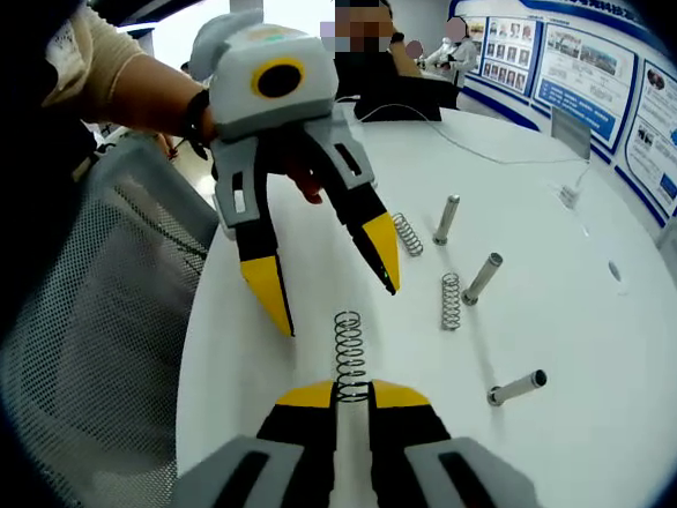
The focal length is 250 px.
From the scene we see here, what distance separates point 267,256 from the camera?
0.424ft

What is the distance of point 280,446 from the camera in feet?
0.160

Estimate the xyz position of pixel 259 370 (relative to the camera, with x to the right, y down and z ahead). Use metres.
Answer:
(-0.062, 0.087, 0.164)

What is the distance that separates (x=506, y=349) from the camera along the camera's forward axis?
16.0 centimetres

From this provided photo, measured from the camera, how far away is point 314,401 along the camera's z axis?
78 millimetres

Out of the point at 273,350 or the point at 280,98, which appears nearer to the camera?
the point at 280,98

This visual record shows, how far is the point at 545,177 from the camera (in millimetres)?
373

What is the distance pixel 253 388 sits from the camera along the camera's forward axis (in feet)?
0.504

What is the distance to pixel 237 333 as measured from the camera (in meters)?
0.184

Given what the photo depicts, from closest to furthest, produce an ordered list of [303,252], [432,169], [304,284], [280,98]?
1. [280,98]
2. [304,284]
3. [303,252]
4. [432,169]

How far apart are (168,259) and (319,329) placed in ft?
0.703

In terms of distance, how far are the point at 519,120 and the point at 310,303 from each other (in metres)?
3.213

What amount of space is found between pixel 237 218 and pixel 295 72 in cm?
8.6

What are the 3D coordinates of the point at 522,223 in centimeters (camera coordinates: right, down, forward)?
(25.4, -4.7, 26.6)

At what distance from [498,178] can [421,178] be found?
158 millimetres

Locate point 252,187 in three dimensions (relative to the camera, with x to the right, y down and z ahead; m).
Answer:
(-0.051, -0.039, 0.133)

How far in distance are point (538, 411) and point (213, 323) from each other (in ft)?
0.967

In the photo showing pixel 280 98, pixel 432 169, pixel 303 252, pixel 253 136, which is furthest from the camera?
pixel 432 169

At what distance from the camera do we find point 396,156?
37.9 cm

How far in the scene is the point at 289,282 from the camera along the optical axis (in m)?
0.217

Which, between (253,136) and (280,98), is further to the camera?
(253,136)

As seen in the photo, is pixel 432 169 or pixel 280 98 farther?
pixel 432 169

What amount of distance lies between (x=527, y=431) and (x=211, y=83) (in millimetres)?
315
